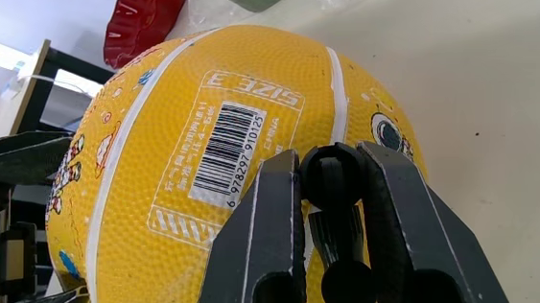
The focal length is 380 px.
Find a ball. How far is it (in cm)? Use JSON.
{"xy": [159, 166], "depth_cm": 11.3}
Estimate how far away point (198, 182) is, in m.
0.109
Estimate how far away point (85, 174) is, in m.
0.124
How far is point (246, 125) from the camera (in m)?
0.117
